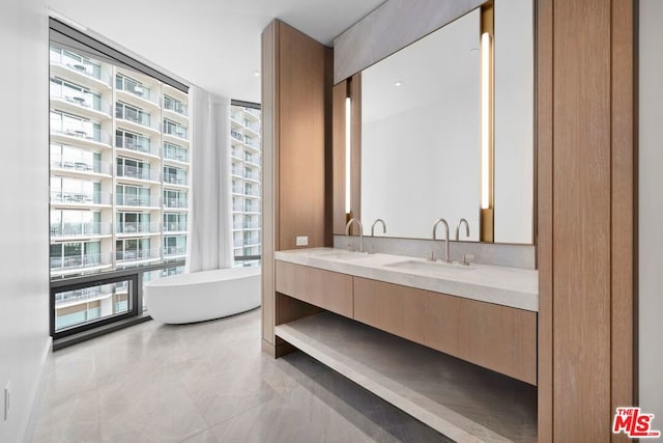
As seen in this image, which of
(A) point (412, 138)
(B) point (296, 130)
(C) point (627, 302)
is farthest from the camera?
(B) point (296, 130)

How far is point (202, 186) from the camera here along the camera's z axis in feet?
12.3

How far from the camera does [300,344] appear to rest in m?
2.14

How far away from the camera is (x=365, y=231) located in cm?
249

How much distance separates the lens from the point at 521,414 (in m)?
1.28

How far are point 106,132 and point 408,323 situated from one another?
132 inches

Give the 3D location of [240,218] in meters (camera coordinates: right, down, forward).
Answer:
(-1.34, -0.05, 4.33)

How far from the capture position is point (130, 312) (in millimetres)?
3160

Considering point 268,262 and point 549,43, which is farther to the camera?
point 268,262

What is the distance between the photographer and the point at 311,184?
8.68 ft

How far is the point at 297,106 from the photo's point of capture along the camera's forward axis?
8.34 ft

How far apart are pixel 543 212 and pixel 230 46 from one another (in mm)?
2917

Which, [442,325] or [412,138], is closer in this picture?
[442,325]

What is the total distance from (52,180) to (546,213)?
356cm

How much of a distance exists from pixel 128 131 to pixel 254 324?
249 cm

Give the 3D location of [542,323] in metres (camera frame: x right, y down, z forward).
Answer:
(0.71, 0.34, 0.99)

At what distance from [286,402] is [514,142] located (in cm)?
205

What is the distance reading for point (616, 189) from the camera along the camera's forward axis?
0.84 meters

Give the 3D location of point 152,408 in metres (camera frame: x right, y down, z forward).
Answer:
(-1.08, 1.12, 1.77)

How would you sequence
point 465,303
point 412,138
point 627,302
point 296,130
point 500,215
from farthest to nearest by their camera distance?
point 296,130 → point 412,138 → point 500,215 → point 465,303 → point 627,302

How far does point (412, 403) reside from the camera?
4.62ft

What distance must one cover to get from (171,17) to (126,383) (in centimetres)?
278

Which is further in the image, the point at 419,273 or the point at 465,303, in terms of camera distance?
the point at 419,273
